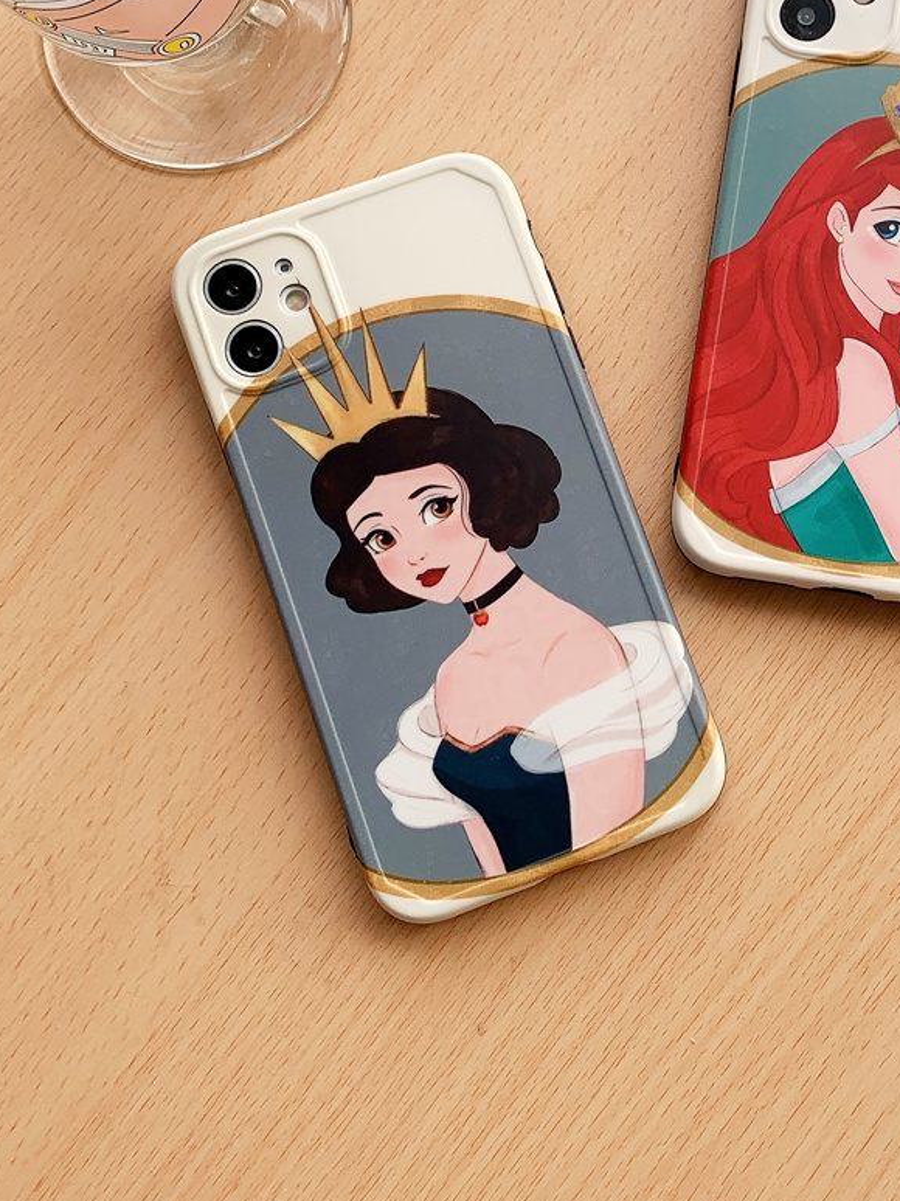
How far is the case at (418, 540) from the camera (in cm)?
35.8
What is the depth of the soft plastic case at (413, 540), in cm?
35.8
